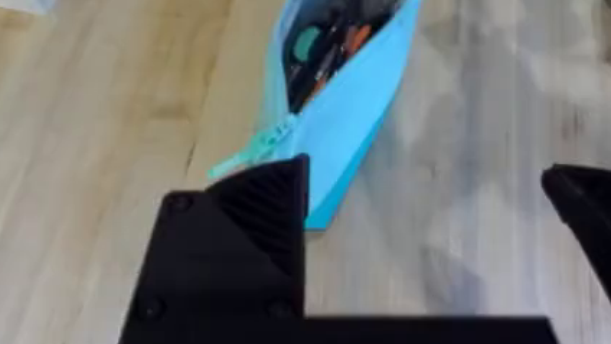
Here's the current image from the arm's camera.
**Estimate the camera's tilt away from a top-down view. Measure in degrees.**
21

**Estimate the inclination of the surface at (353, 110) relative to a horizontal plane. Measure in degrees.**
69

